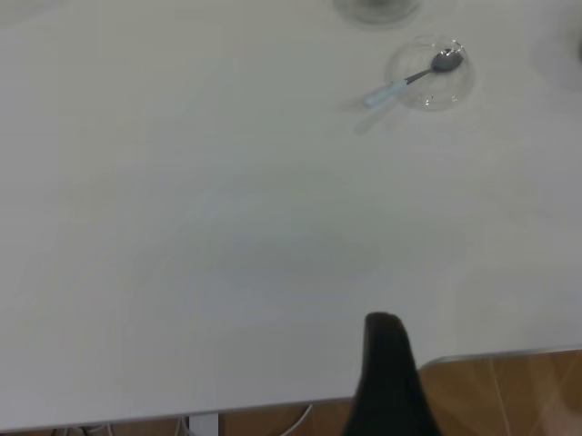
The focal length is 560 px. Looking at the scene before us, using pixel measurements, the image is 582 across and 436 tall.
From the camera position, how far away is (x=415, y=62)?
23.35 inches

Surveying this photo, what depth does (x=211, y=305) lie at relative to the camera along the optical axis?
48.2 cm

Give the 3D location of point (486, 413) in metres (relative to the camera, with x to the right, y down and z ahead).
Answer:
(0.411, 0.412, 1.222)

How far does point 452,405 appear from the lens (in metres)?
1.231

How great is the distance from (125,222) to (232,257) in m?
0.107

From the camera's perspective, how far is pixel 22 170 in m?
0.544

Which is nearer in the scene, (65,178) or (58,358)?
(58,358)

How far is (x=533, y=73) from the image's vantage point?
583 mm

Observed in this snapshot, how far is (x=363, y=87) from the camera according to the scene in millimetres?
580

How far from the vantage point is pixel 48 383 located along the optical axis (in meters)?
0.456

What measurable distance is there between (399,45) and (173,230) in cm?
31.3

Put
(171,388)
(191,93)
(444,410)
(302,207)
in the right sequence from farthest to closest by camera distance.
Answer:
1. (444,410)
2. (191,93)
3. (302,207)
4. (171,388)

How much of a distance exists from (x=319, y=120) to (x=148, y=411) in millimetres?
314

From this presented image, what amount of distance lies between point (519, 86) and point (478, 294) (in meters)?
0.234

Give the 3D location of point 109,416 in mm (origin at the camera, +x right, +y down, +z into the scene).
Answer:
(-148, 152, 445)

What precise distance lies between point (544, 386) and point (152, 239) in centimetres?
105.8

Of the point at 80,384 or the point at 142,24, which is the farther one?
the point at 142,24

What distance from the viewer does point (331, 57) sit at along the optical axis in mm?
598

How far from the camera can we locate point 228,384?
17.84 inches

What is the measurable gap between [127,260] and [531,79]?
440mm

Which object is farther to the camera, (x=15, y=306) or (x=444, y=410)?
(x=444, y=410)

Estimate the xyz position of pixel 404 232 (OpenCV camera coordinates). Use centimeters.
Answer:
(9.8, 0.7, 50.8)

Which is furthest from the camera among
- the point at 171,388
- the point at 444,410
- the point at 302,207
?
the point at 444,410
